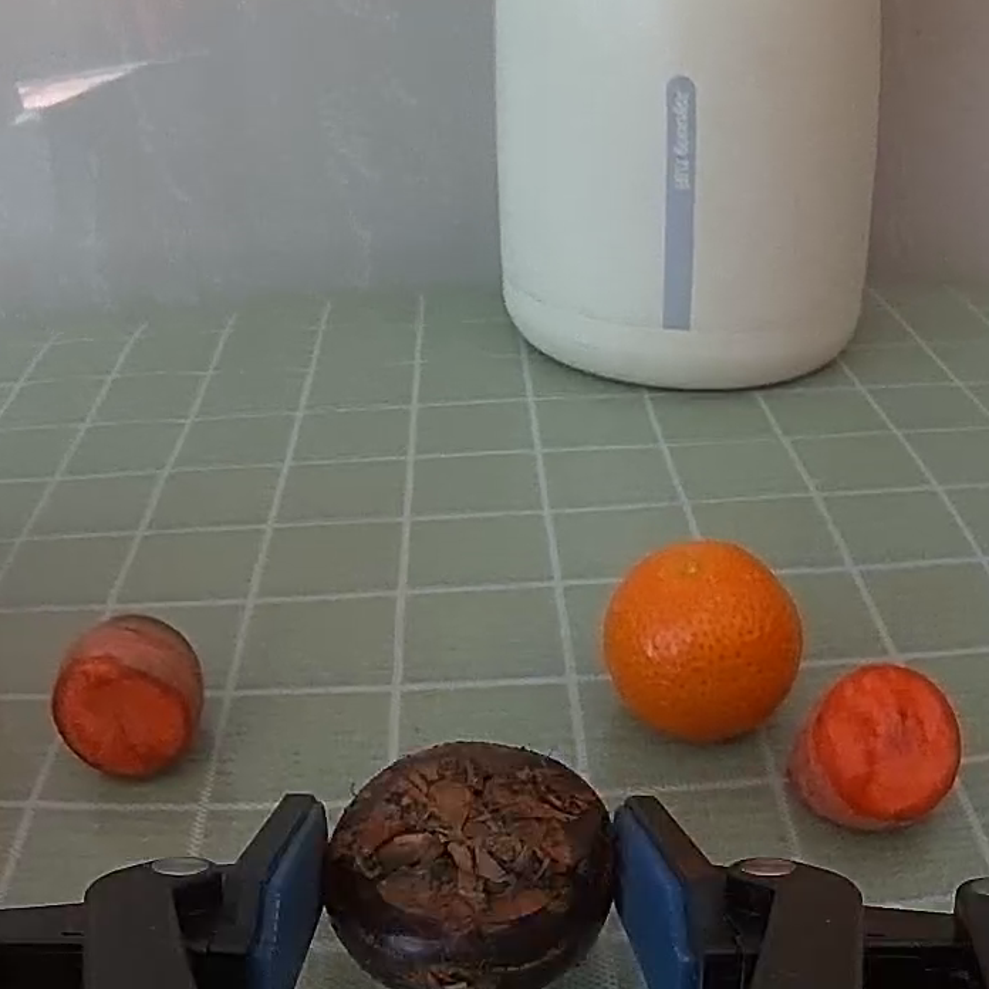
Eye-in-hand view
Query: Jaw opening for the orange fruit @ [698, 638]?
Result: approximately 1.5 inches
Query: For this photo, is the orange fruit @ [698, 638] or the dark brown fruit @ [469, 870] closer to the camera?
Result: the dark brown fruit
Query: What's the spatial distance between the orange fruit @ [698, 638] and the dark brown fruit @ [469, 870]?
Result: approximately 3.1 inches
